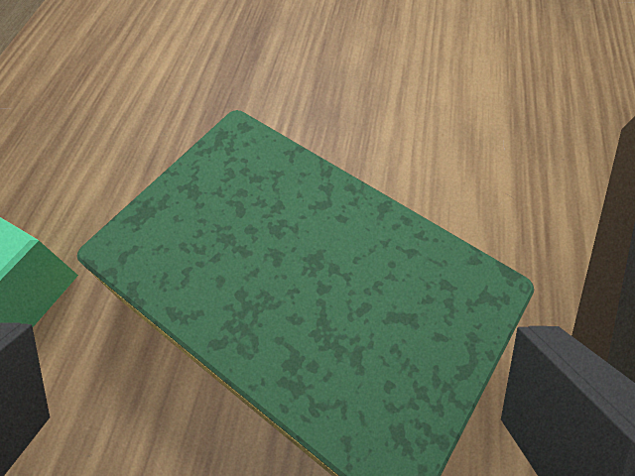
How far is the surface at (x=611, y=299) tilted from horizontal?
90°
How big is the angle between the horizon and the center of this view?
62°
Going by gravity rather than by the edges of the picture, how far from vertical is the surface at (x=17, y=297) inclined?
0°
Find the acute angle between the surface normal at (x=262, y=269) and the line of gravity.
0°
